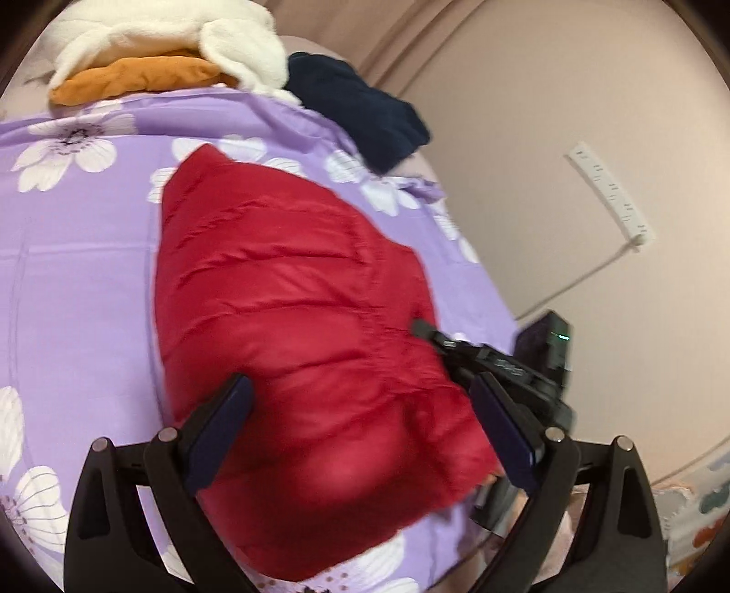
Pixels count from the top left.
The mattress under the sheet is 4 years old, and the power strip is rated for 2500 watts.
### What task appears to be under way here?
A puffy garment seems to be getting folded on a bed.

### What depth would a depth sensor at the camera report for the navy garment @ (360, 118), in centimetres? Format: JSON
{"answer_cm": 44.5}

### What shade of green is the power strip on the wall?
It isn't green; it's white.

### Of the two, the spot at pixel (586, 178) and the spot at pixel (537, 439), which one is farther back? Format: JSON
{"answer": "spot at pixel (586, 178)"}

### Find the distance between the spot at pixel (217, 431) and the camera. [centimetres] Format: JSON
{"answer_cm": 7.8}

### Quick one: the spot at pixel (572, 306) nearer the lens than the spot at pixel (256, 110)? Format: JSON
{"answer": false}

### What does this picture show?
A red quilted garment lies on a bed with a purple floral sheet, with black gripper jaws in front, another black device at its right edge, and folded fabric and a fluffy white item at the far end.

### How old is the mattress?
4 years old

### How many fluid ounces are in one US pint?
One US pint contains 16 US fluid ounces.

